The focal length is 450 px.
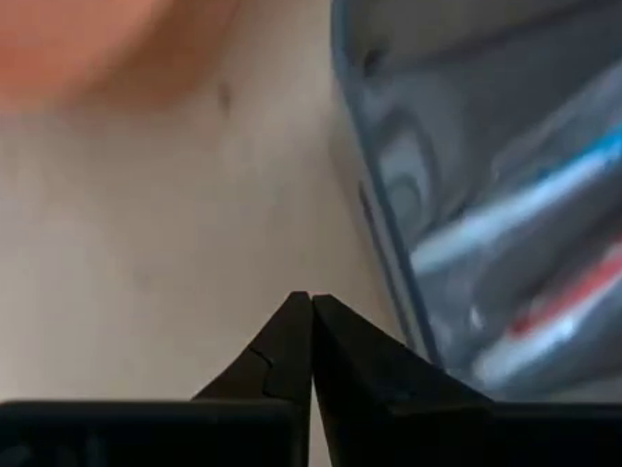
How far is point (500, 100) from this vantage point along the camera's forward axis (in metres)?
0.15

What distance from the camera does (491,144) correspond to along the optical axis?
15.2 centimetres

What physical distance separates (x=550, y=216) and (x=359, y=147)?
66mm

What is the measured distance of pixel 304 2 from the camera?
0.480 feet

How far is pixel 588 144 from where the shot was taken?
151mm

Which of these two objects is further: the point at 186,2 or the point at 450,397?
the point at 186,2

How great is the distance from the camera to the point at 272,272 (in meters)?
0.15

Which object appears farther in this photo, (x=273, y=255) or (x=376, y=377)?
(x=273, y=255)

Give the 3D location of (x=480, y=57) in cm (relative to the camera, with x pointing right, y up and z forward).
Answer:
(5.3, 5.6, 14.9)

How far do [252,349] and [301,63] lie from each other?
0.348 feet

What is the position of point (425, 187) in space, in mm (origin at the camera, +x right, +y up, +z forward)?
(37, 15, 153)

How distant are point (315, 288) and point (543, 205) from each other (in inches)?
3.11

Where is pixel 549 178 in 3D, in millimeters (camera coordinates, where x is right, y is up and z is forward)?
(76, 18, 153)

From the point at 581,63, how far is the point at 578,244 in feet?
0.19

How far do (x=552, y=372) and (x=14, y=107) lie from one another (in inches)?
8.01

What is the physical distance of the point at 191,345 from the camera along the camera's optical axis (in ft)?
0.50

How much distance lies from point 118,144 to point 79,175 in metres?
0.02

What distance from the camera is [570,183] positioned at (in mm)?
153

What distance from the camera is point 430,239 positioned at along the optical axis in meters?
0.15

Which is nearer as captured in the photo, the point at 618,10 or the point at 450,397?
the point at 450,397

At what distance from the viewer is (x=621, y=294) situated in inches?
6.17
